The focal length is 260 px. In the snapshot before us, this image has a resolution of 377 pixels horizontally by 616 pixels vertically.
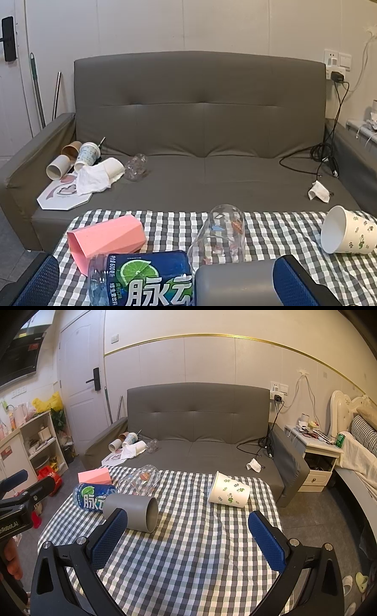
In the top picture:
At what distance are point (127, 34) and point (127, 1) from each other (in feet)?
0.552

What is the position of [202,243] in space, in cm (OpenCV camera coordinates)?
(1.9, 11.3, 31.5)

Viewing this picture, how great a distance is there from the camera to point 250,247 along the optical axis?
0.368 metres

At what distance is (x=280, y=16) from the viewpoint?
1.062 metres

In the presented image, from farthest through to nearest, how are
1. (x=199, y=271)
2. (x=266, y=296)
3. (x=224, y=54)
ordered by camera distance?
1. (x=224, y=54)
2. (x=199, y=271)
3. (x=266, y=296)

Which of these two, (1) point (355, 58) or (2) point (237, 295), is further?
(1) point (355, 58)

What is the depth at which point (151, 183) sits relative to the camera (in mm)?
935

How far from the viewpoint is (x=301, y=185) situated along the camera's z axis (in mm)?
919

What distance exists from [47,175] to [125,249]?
767 millimetres

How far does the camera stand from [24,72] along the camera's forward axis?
1.166 meters

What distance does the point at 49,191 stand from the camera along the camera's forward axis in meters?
0.869

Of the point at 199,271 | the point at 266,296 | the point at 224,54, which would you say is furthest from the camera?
the point at 224,54

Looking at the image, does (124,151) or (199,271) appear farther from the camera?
(124,151)

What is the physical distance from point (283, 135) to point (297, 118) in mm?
103

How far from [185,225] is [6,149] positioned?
1.461 meters

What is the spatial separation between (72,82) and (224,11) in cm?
80.8

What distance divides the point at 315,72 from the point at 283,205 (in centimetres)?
66.5

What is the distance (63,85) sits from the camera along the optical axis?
3.935ft

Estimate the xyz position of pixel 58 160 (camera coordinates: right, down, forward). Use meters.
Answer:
(-0.521, 0.021, 0.967)

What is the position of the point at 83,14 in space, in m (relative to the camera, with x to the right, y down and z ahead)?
(-0.479, -0.682, 1.060)

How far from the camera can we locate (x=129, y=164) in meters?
0.973

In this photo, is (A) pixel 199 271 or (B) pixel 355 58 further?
(B) pixel 355 58

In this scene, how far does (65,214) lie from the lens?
0.766 metres
